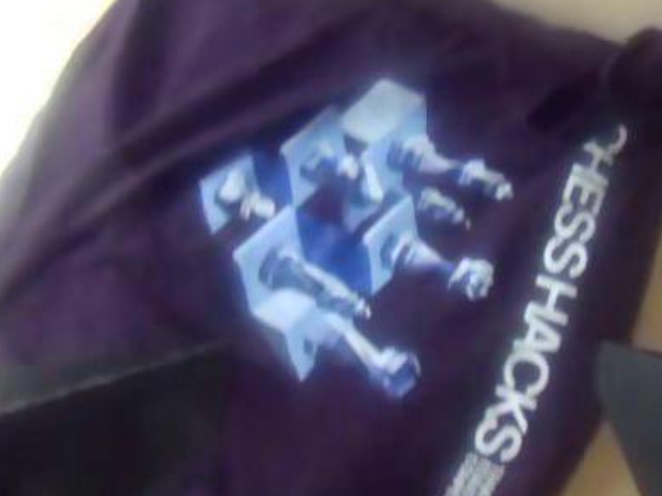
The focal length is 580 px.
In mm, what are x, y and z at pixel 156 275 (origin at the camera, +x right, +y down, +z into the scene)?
(-130, 21, 420)

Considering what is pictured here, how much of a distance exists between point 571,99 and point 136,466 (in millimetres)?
362

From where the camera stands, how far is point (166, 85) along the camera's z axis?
0.471 meters

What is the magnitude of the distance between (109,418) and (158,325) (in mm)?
348

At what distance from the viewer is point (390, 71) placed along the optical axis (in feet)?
1.387

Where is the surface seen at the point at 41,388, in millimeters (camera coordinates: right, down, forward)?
(-35, 17, 63)

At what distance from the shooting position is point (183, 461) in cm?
9.0

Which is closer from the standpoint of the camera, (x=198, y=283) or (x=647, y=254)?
(x=647, y=254)

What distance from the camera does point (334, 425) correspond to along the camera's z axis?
1.178 ft

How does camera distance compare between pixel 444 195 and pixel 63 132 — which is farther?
pixel 63 132

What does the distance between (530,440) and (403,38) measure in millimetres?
305

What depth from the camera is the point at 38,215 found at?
0.467 metres

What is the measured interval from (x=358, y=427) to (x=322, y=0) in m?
0.334

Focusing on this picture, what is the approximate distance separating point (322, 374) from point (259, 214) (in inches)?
4.95

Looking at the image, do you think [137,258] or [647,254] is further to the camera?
[137,258]

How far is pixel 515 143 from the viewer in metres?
0.376

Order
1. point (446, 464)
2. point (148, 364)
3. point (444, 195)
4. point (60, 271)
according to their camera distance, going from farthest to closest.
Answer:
1. point (60, 271)
2. point (444, 195)
3. point (446, 464)
4. point (148, 364)

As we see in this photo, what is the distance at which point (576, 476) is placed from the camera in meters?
0.333

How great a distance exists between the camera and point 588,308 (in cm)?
32.6

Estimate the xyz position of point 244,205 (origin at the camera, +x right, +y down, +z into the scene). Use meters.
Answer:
(-0.064, -0.031, 0.426)

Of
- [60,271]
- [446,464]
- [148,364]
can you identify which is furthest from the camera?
[60,271]

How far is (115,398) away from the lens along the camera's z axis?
72 millimetres

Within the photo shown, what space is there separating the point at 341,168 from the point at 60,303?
0.832 feet
